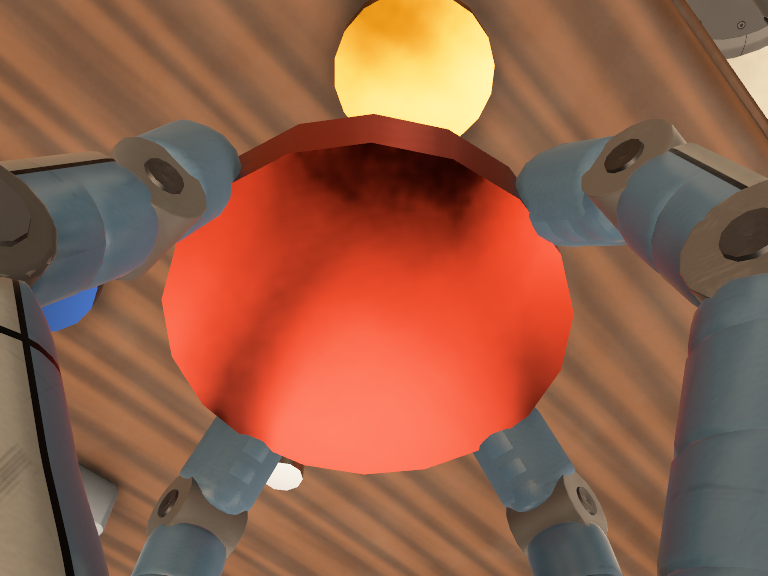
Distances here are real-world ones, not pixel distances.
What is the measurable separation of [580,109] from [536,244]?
0.185 m

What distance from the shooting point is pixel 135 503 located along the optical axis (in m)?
0.408

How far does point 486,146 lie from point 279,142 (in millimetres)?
188

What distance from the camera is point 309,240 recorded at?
0.354 ft

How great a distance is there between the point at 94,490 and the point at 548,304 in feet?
1.137

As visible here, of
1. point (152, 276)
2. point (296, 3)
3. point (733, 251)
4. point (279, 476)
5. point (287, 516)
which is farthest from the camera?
point (287, 516)

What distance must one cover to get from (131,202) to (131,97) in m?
0.216

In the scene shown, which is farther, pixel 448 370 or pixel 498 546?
pixel 498 546

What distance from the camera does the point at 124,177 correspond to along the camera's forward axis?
0.080m

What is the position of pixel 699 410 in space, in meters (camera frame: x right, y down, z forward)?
(0.026, 0.010, 0.056)

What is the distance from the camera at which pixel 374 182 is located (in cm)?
10.2

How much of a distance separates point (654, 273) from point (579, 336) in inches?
1.83

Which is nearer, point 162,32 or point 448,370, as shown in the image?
point 448,370

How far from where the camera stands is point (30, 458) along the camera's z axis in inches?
1.96

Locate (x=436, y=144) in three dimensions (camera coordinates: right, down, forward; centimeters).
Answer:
(0.8, -2.2, 10.3)

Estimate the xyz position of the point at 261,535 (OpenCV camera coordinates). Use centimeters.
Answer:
(-7.6, 15.3, 42.4)

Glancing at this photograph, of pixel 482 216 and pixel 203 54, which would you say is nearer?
pixel 482 216

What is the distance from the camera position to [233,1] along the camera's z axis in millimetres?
252

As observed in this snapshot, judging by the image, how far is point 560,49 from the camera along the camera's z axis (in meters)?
0.260

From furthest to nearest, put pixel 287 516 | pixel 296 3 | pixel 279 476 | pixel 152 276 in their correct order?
1. pixel 287 516
2. pixel 152 276
3. pixel 296 3
4. pixel 279 476

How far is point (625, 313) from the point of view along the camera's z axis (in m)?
0.327

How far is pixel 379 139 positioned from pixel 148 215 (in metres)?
0.036

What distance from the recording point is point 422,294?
11.3cm
